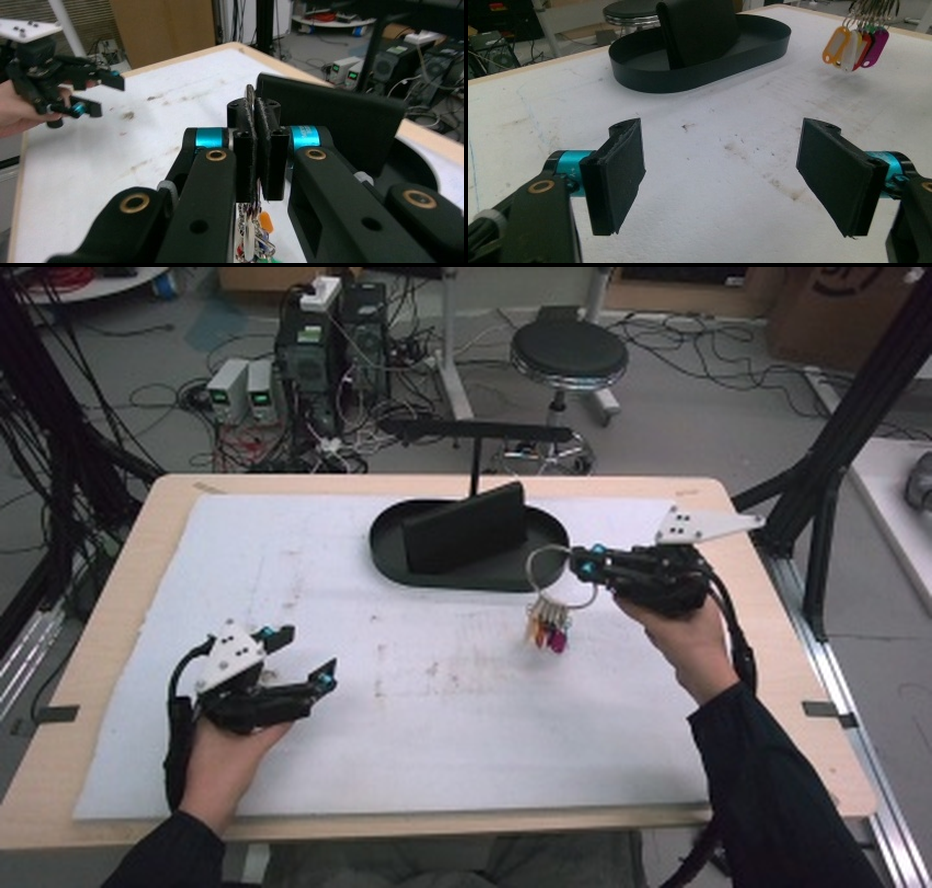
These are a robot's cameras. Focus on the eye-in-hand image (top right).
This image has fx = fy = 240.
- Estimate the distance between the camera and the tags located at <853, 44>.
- I'd say 11.1 inches.
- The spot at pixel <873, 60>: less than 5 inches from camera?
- no
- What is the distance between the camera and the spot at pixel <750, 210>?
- 6.7 inches, roughly.
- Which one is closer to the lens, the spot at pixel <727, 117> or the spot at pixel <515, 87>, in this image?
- It's the spot at pixel <727, 117>.
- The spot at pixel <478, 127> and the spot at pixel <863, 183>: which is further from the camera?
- It's the spot at pixel <478, 127>.
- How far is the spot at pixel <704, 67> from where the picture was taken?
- The depth is 11.3 inches.
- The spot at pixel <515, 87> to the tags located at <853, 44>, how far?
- About 16.8 inches.
